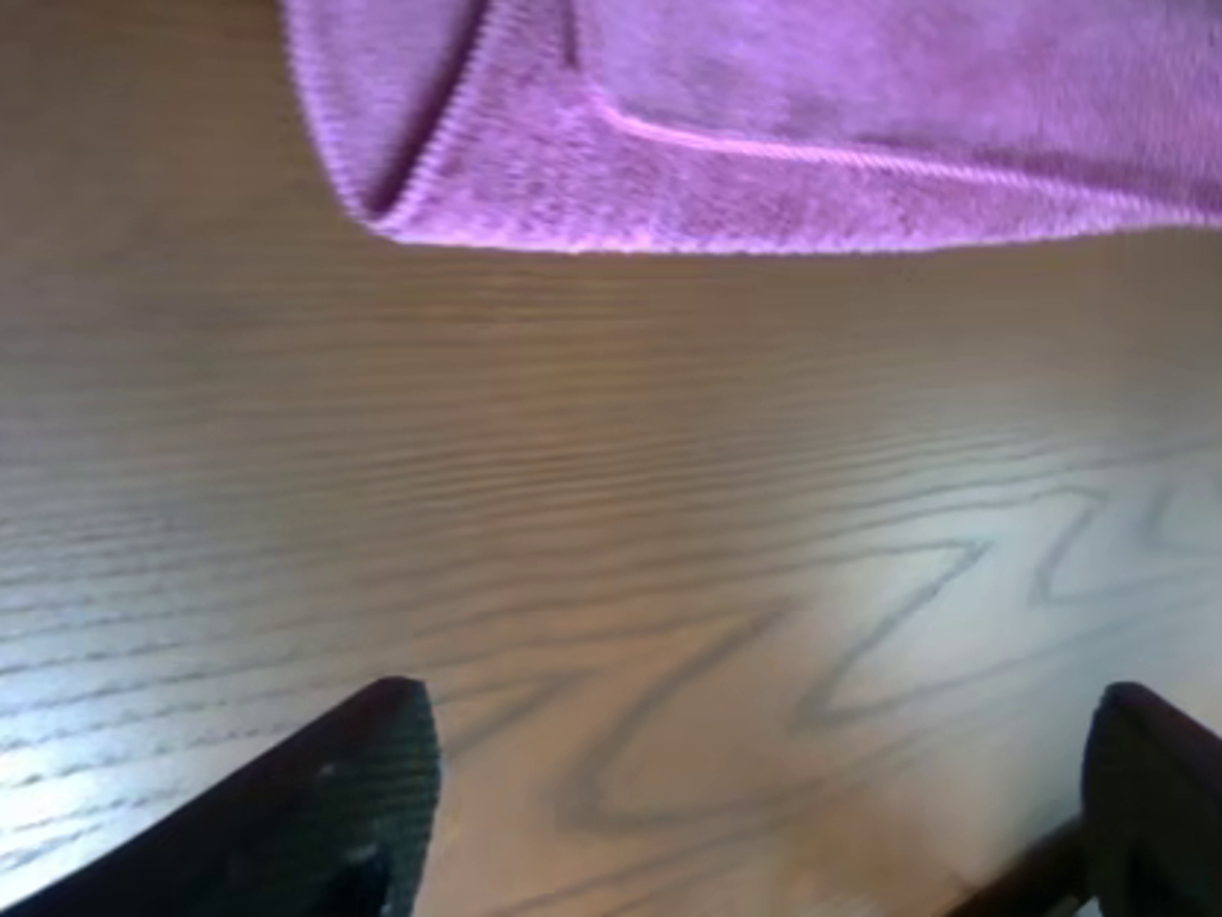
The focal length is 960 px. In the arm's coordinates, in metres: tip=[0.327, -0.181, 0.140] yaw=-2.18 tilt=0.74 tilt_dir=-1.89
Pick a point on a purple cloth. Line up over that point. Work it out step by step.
Purple cloth: pixel (647, 54)
Going straight down, the gripper lands at: (283, 408)
Gap right in the picture ≈ 0.082 m
Gap up in the picture ≈ 0.075 m
Picture right, in the arm's axes = (cos(yaw), sin(yaw)) = (cos(-2.18), sin(-2.18)) = (-0.572, -0.820)
Picture up, in the arm's axes = (-sin(yaw), cos(yaw)) = (0.820, -0.572)
Move = gap right × picture right + gap up × picture up = 0.082 × (-0.572, -0.820) + 0.075 × (0.820, -0.572) = (0.015, -0.110) m
Goal = tip + move = (0.327, -0.181) + (0.015, -0.110) = (0.342, -0.291) m
Length of the move = √(0.015² + (-0.110)²) = 0.111 m
Lined up before moving (within 0.02 m)? 0.111 ≥ 0.02, so no
